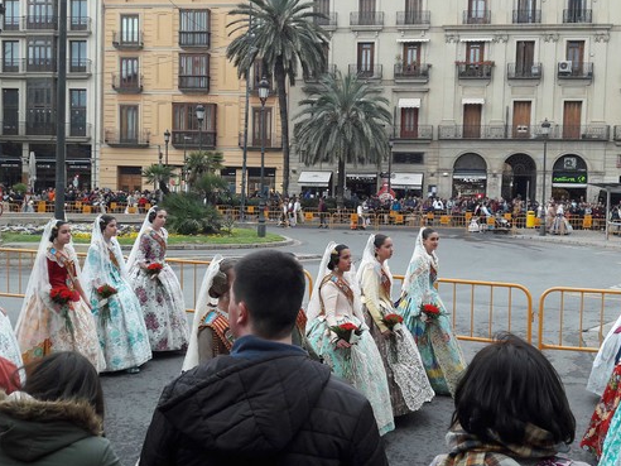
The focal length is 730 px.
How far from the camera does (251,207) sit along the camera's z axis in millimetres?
40442

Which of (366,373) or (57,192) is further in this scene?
(57,192)

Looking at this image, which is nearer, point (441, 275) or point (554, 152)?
point (441, 275)

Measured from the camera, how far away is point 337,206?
4037 centimetres

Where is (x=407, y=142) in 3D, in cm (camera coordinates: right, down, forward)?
(621, -584, 4653)

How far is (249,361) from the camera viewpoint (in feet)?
7.36

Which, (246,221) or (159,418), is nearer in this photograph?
(159,418)

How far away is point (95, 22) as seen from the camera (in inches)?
2012

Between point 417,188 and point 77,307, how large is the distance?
4018cm

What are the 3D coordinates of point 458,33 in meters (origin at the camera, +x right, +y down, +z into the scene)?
(9.38, -12.61, 45.55)

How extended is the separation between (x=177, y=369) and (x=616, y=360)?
4.85 m

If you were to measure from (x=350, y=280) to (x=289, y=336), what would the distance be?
155 inches

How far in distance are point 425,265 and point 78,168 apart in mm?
48073

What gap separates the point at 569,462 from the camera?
2.29m

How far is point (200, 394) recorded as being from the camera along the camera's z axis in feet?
7.28

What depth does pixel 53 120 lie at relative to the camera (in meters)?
52.5

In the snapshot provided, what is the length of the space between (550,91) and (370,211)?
1490 centimetres

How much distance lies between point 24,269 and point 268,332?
15.6 metres

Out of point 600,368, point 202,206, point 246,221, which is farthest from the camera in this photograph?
point 246,221

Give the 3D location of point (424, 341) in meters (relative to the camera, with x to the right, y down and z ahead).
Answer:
(1.18, 1.12, 7.48)

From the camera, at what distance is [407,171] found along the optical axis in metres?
47.0

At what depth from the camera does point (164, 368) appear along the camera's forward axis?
28.5ft

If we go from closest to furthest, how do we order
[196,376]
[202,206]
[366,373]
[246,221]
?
[196,376] → [366,373] → [202,206] → [246,221]
